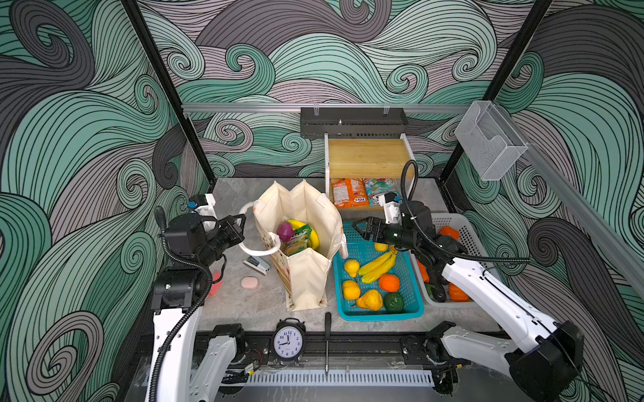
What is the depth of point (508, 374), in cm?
47.0
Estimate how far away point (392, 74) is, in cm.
89.0
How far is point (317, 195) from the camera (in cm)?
80.0
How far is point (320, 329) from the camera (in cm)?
79.8
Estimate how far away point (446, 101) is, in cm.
96.7
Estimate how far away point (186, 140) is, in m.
1.056
